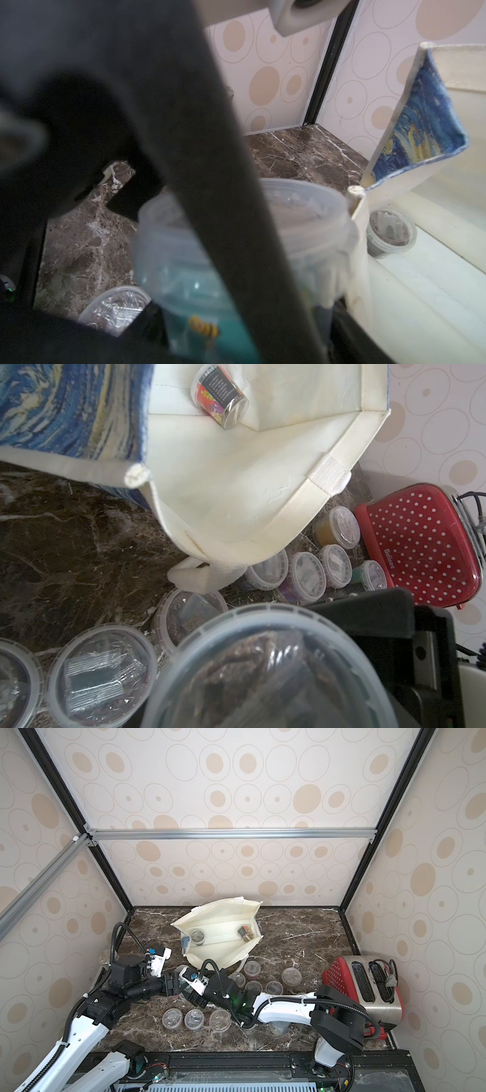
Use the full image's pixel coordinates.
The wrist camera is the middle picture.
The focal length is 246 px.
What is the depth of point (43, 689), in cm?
15.9
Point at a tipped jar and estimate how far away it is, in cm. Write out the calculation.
Position in the image: (220, 395)
Edge pixels: (199, 407), (235, 384)
Size in pixels = sqrt((235 - 199)^2 + (407 - 384)^2) = 43 px
Actual size ≈ 6.3 cm
Depth = focal length * actual size / size in pixels = 246 * 6.3 / 43 = 36.0 cm
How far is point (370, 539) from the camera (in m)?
0.579
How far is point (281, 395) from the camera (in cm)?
36.9
